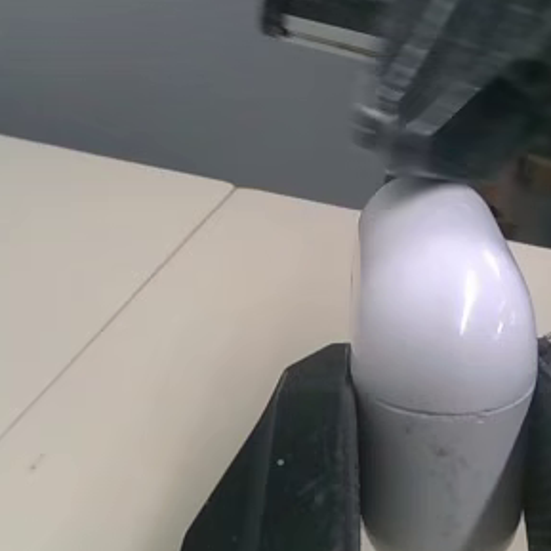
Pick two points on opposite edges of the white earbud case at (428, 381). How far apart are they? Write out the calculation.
True span ~ 1.9 cm
Edge pixels: (353, 381), (534, 381)
Apparent span = 534 - 353 = 181 px
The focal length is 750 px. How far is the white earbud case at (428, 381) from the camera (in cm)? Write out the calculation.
Depth = focal length * true span / apparent span = 750 * 1.9 / 181 = 7.9 cm
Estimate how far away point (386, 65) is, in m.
0.095
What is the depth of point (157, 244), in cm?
52.8
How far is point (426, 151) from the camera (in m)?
0.083
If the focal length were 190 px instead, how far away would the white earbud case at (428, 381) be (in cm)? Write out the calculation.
Depth = focal length * true span / apparent span = 190 * 1.9 / 181 = 2.0 cm
